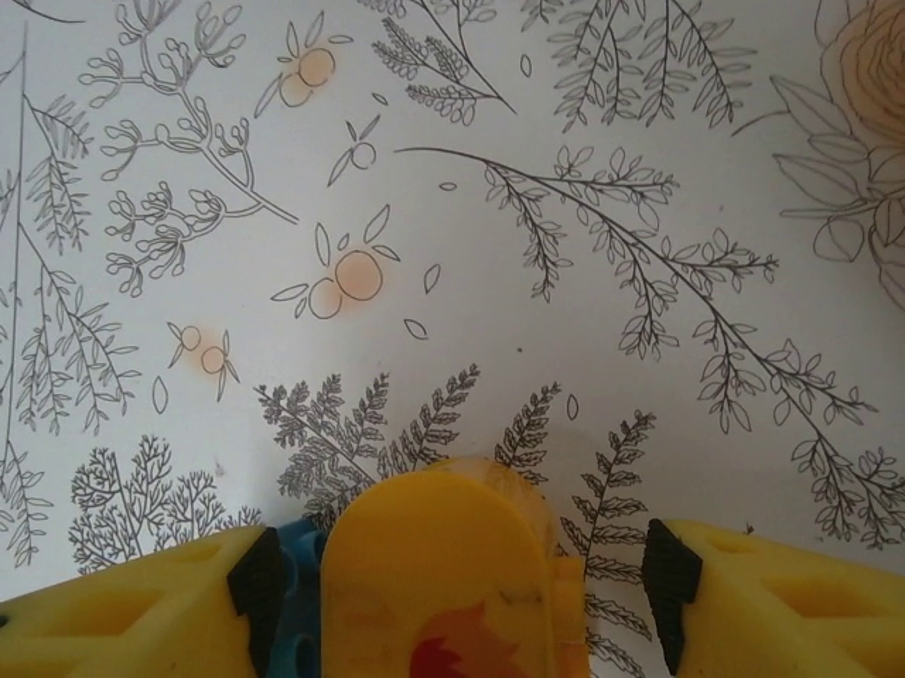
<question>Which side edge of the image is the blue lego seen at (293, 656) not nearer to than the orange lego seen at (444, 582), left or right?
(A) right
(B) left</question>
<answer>A</answer>
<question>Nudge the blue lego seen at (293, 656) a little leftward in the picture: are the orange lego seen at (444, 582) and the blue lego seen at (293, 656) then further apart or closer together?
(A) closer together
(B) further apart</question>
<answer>B</answer>
